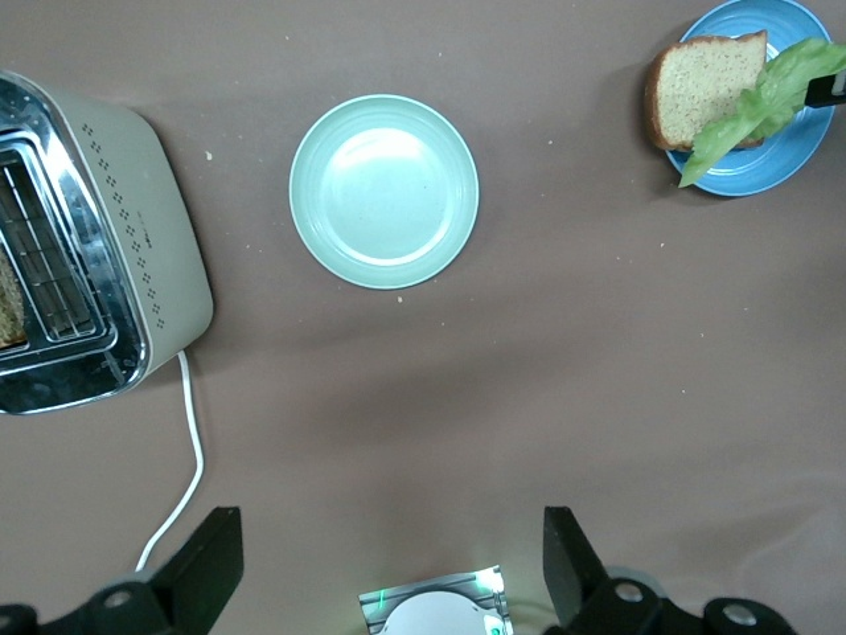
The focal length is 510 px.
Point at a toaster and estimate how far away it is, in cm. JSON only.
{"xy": [107, 294], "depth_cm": 38.9}
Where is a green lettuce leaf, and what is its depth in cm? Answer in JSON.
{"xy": [768, 106], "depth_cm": 51.2}
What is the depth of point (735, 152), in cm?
56.8
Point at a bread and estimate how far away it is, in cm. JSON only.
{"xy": [697, 78], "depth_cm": 51.5}
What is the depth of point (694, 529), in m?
0.71
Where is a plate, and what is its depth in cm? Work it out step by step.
Position in the image: (384, 192)
Edges: (384, 95), (384, 287)
Apparent size = 287 - 95 = 192 px
Real size ≈ 19.8 cm
Depth = focal length × real size / apparent size = 510 × 19.8 / 192 = 52.6 cm
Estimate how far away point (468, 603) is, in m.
0.69
